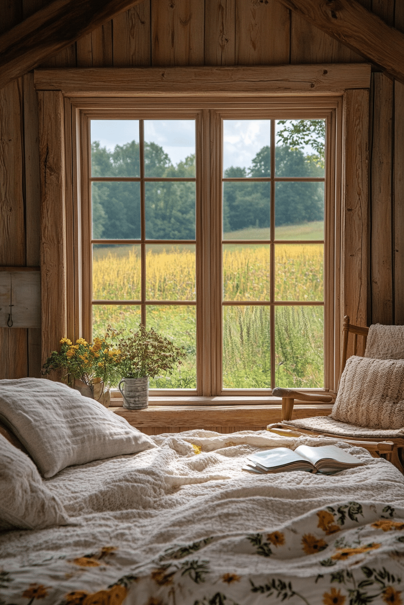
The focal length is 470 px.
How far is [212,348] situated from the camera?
319cm

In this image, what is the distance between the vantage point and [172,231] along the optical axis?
3213 millimetres

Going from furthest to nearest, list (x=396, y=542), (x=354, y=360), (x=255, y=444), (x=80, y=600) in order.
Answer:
(x=354, y=360)
(x=255, y=444)
(x=396, y=542)
(x=80, y=600)

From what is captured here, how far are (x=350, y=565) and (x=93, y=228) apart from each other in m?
2.63

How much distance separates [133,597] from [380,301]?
249 centimetres

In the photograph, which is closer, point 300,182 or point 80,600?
point 80,600

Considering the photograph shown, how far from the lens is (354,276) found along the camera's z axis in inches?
118

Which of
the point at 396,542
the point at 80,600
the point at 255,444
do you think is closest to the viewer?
the point at 80,600

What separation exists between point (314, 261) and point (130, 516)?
2211 millimetres

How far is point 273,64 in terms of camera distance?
2980 mm

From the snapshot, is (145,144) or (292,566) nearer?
(292,566)

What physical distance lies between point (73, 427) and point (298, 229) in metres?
2.02

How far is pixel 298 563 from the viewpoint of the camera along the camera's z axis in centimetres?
119

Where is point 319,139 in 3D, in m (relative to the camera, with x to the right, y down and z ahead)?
(0.78, -1.08, 3.15)

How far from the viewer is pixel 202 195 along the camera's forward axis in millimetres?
3164

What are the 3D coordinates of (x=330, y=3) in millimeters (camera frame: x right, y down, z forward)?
(735, -1714, 2717)

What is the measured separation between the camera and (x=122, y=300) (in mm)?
3225

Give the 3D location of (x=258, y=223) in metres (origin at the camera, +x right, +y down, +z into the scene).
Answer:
(0.38, -0.53, 3.21)

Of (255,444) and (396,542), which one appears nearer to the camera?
(396,542)

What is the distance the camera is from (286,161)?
317 centimetres

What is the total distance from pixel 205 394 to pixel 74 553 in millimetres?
2012

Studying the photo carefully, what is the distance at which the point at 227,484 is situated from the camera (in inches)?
64.9

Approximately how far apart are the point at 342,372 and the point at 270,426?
0.60 meters
